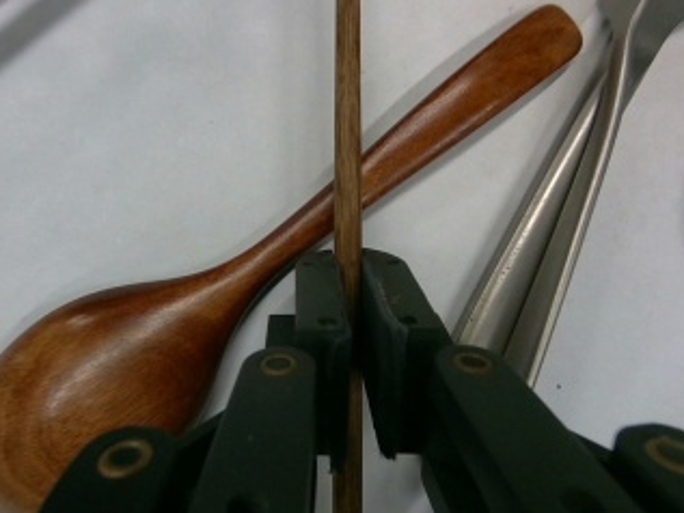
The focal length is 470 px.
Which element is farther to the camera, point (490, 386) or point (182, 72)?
point (182, 72)

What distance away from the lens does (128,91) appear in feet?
0.362

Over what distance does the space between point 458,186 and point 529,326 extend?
1.52 inches

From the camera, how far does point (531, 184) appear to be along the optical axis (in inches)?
4.95

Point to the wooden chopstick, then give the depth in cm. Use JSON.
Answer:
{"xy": [348, 128], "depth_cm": 10.2}

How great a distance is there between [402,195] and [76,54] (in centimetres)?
8.7

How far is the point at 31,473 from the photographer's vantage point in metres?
0.093

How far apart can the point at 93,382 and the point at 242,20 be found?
0.304 ft

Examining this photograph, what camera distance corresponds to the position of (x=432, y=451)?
0.068m

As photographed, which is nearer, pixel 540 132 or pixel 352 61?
pixel 352 61

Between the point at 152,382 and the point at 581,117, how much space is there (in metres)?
0.123

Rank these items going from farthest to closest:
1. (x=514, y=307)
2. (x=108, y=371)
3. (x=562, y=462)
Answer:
(x=514, y=307) → (x=108, y=371) → (x=562, y=462)

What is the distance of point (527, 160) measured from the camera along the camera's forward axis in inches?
4.96

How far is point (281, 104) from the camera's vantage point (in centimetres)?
11.6

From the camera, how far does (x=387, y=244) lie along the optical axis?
4.68 inches

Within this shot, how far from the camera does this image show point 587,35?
13.0cm

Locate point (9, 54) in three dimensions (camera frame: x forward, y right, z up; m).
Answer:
(0.106, -0.080, 0.048)

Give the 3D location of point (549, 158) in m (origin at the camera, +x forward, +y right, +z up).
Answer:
(0.127, 0.054, 0.026)

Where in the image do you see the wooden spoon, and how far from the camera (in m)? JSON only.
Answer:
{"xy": [175, 343], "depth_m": 0.102}
